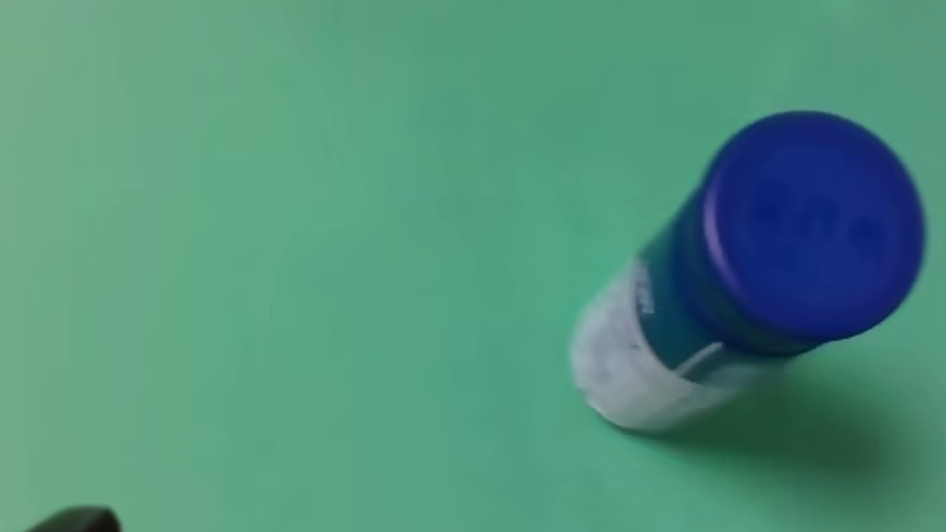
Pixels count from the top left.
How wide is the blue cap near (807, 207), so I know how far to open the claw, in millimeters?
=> 48
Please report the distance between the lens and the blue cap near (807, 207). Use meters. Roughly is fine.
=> 0.25
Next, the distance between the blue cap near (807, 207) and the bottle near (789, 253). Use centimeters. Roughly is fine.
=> 1
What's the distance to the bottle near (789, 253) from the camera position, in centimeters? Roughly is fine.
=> 24
